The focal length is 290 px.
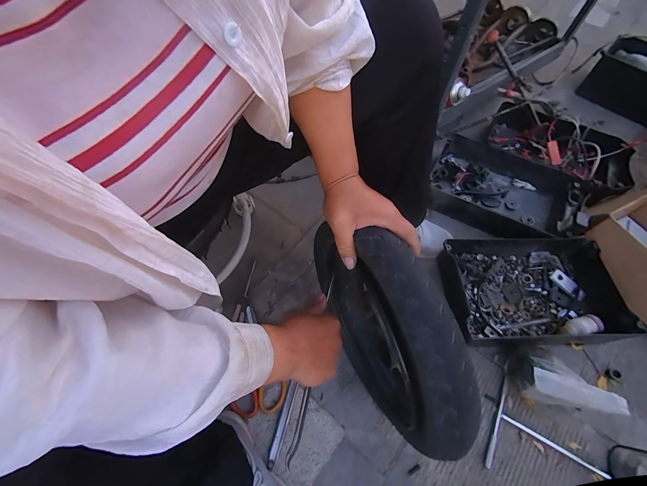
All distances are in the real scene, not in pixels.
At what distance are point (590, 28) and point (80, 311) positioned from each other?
2185 millimetres

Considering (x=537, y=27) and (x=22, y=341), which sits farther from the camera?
(x=537, y=27)

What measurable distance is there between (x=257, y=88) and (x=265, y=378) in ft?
0.86

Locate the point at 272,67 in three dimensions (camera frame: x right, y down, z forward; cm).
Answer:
(-3.8, -13.0, 21.9)

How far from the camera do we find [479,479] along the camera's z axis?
0.50m

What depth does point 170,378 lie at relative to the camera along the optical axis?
0.21 m

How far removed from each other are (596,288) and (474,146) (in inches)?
17.41

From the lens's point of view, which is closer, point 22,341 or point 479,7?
point 22,341

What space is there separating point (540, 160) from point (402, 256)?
76.7cm

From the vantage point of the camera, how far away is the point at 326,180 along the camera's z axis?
14.01 inches

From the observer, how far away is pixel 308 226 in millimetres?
749

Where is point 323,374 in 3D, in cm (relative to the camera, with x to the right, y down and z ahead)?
(0.0, 15.8, 35.4)

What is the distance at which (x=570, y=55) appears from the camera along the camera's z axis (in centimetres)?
104.5

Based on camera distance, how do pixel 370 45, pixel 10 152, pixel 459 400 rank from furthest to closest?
pixel 370 45 > pixel 459 400 > pixel 10 152

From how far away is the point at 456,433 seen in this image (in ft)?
0.96

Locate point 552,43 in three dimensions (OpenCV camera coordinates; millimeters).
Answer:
(772, -672, 990)

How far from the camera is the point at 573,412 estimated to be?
561 mm

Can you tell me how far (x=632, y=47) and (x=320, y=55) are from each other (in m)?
1.36

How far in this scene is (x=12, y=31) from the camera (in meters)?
0.13

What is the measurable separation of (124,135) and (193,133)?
0.04m

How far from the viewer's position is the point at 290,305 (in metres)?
0.64

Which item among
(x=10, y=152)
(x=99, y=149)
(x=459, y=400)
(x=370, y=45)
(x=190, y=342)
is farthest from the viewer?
(x=370, y=45)

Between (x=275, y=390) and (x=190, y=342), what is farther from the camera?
(x=275, y=390)
